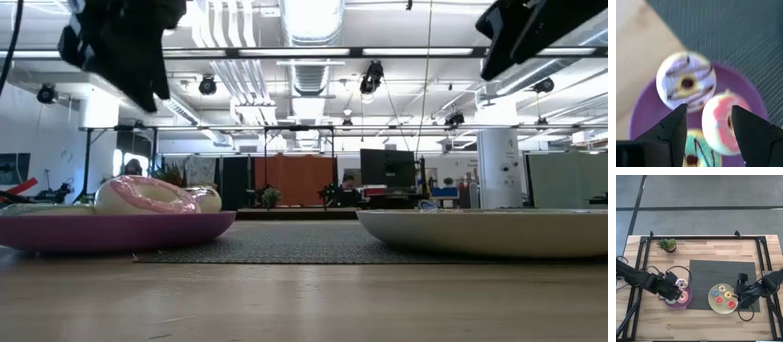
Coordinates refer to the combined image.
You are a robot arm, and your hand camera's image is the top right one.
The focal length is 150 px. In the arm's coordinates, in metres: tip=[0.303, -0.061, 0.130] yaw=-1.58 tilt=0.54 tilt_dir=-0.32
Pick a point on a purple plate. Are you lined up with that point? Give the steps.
Purple plate: at (646, 116)
Spot straight below the gripper: (689, 110)
Error right in the image ≈ -0.062 m
Error up in the image ≈ -0.010 m
Image right, in the arm's axes = (cos(yaw), sin(yaw)) = (cos(-1.58), sin(-1.58)) = (-0.009, -1.000)
Image up, in the arm's axes = (-sin(yaw), cos(yaw)) = (1.000, -0.009)
Move = error right · image right + error up · image up = -0.062 · (-0.009, -1.000) + (-0.010) · (1.000, -0.009) = (-0.009, 0.062) m
New position = tip + move = (0.303, -0.061) + (-0.009, 0.062) = (0.294, 0.001) m
Length of the move = √((-0.009)² + 0.062²) = 0.063 m
Lined up (within 0.02 m)? 0.063 ≥ 0.02, so no
